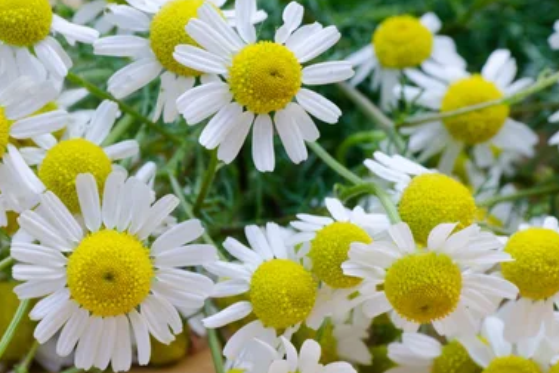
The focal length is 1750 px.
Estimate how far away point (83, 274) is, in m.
0.176
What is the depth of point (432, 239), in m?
0.177
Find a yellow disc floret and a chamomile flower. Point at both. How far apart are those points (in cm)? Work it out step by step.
Yellow disc floret: at (110, 273), depth: about 17.6 cm
Chamomile flower: at (108, 271), depth: about 17.6 cm
Gap in the image plane: about 0.0 cm
Depth gap = 17.6 - 17.6 = 0.0 cm
Straight-line distance = sqrt(gap in the image plane^2 + depth gap^2) = sqrt(0.0^2 + 0.0^2) = 0.0 cm
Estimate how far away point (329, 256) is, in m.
0.180
